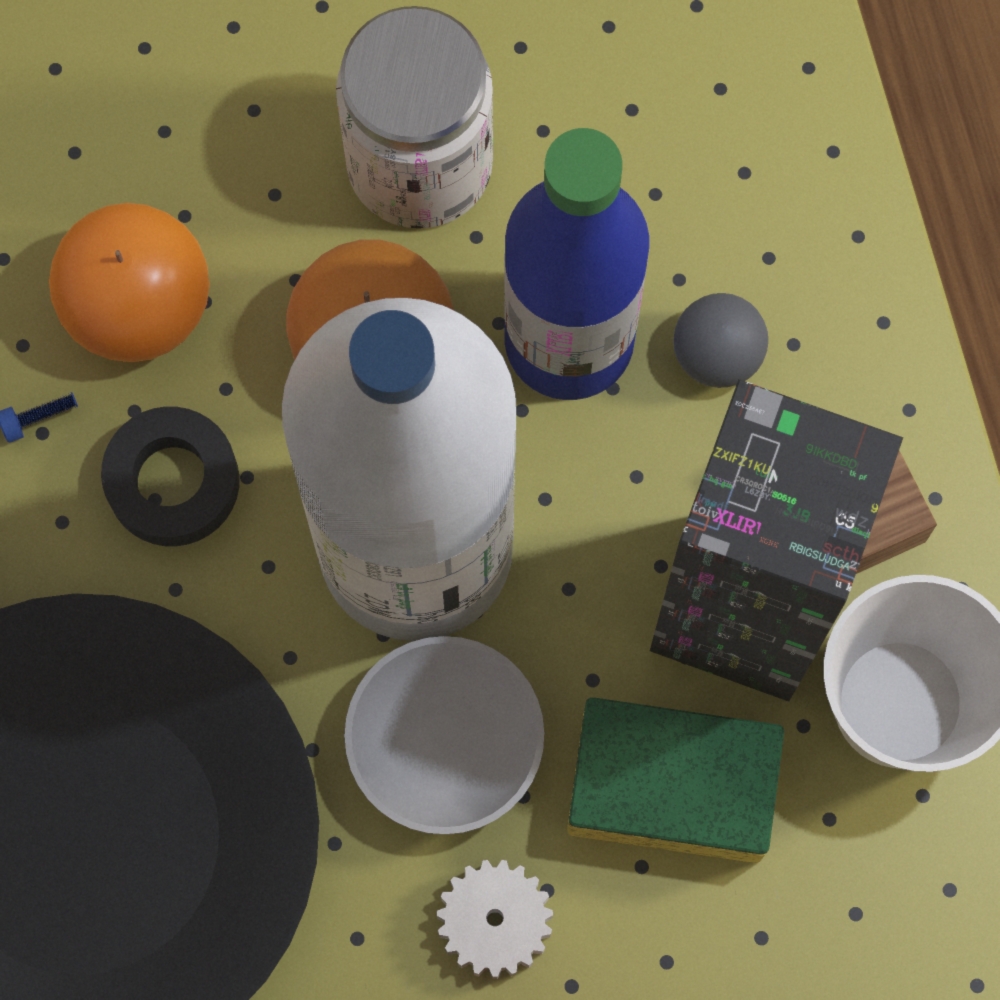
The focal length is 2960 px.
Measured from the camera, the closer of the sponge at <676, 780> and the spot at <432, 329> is the spot at <432, 329>.
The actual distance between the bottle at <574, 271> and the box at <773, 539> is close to 0.5 feet.
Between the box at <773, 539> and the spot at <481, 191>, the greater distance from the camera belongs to the spot at <481, 191>.
